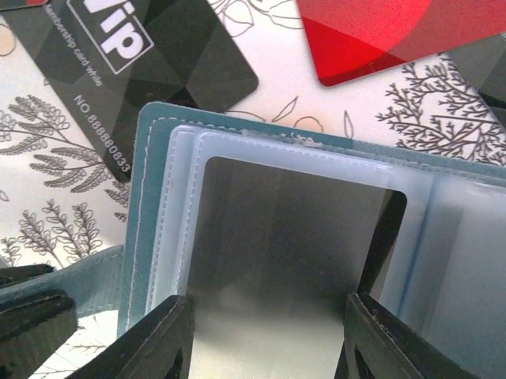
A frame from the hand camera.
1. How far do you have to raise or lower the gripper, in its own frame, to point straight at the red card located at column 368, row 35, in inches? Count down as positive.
-2.8
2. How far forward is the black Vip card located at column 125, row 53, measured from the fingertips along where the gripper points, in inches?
1.4
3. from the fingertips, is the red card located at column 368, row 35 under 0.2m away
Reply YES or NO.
YES.
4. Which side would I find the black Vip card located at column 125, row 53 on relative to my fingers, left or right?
left
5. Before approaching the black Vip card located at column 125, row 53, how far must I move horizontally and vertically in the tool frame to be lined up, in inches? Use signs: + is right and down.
(-1.7, -2.6)
